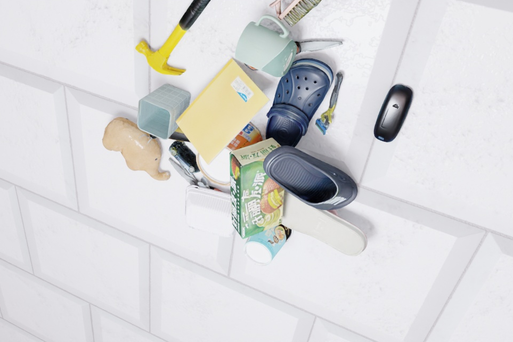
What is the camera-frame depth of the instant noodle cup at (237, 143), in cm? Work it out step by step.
Opposite edges: (201, 173), (262, 137)
True size across the view ≈ 17.4 cm
Apparent size = √((262 − 201)² + (173 − 137)²) = 71 px
Focal length ≈ 490 px
Depth = focal length × true size ÷ apparent size = 490 × 17.4 ÷ 71 = 120.1 cm
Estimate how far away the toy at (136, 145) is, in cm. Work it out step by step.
Opposite edges: (106, 126), (170, 175)
True size across the view ≈ 22.3 cm
Apparent size = √((170 − 106)² + (175 − 126)²) = 81 px
Depth = focal length × true size ÷ apparent size = 490 × 22.3 ÷ 81 = 134.9 cm
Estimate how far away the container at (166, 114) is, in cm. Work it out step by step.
Opposite edges: (172, 85), (148, 133)
True size across the view ≈ 13.2 cm
Apparent size = √((172 − 148)² + (133 − 85)²) = 54 px
Depth = focal length × true size ÷ apparent size = 490 × 13.2 ÷ 54 = 119.8 cm
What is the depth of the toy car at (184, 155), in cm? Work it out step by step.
Opposite edges: (172, 143), (199, 171)
True size across the view ≈ 10.4 cm
Apparent size = √((199 − 172)² + (171 − 143)²) = 39 px
Depth = focal length × true size ÷ apparent size = 490 × 10.4 ÷ 39 = 130.7 cm
